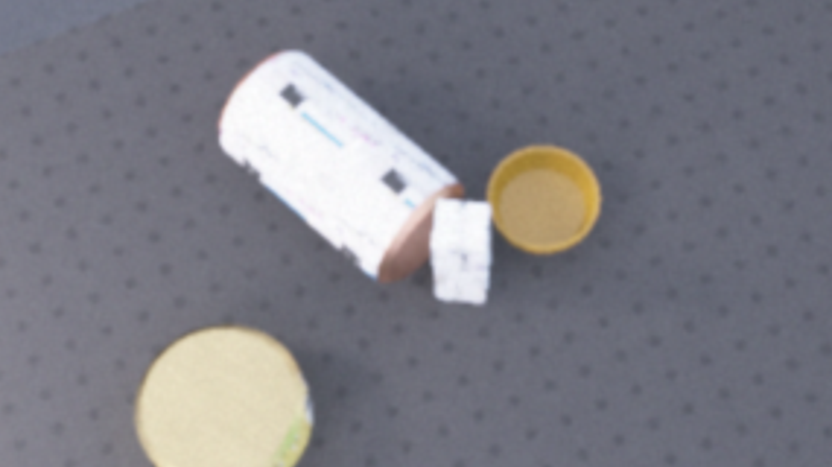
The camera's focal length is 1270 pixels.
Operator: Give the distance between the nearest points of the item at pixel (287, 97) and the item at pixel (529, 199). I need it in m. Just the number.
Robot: 0.015
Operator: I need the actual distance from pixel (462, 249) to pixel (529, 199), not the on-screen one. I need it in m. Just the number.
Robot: 0.097
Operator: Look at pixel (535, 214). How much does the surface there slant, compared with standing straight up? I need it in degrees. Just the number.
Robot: 90
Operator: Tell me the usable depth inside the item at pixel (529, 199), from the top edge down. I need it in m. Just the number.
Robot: 0.014
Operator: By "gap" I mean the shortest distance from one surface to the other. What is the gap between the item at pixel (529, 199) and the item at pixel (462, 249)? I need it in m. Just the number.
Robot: 0.012
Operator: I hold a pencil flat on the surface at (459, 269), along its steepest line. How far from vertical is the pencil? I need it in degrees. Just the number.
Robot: 0
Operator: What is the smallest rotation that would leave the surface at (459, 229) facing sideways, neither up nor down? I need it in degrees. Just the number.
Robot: 90
